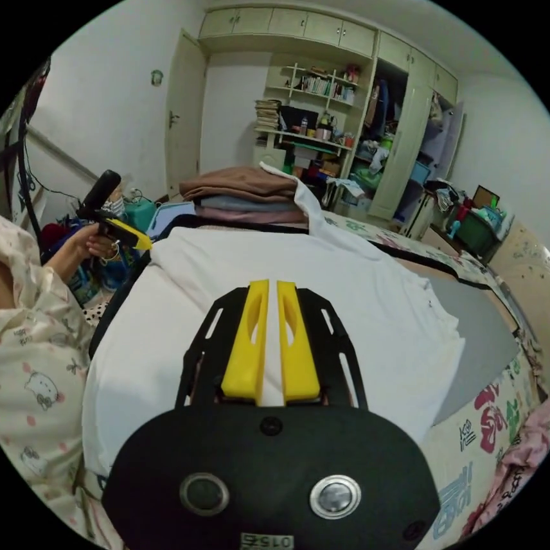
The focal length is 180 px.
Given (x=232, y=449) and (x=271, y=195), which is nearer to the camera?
(x=232, y=449)

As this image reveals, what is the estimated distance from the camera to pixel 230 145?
3.174 meters

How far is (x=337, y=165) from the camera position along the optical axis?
9.379 feet

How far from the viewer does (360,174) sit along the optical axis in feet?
9.225

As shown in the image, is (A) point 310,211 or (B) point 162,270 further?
(A) point 310,211

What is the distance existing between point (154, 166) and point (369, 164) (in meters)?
3.526

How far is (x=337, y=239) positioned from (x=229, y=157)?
12.278ft

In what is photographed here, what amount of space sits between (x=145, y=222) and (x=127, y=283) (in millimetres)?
1775

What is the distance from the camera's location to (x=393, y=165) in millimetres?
2529

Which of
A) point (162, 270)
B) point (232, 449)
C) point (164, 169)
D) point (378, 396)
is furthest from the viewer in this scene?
point (164, 169)

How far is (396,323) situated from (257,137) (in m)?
3.498

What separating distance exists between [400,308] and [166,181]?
348.3 centimetres

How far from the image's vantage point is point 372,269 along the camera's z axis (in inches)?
22.72

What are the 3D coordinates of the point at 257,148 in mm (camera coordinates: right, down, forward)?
(-273, -2120, 2649)

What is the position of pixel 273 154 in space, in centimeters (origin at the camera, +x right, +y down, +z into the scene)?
(-1.9, -201.6, 270.6)

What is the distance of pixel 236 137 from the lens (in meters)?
3.073

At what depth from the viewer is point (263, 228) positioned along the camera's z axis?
68.6 cm

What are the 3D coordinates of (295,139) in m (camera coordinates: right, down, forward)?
(0.364, -2.324, 2.663)

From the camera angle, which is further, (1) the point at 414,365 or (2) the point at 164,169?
(2) the point at 164,169

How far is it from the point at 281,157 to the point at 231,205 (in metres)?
2.662

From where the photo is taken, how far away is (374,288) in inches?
20.34

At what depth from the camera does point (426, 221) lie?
2160mm

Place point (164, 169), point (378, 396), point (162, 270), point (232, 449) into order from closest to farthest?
point (232, 449)
point (378, 396)
point (162, 270)
point (164, 169)
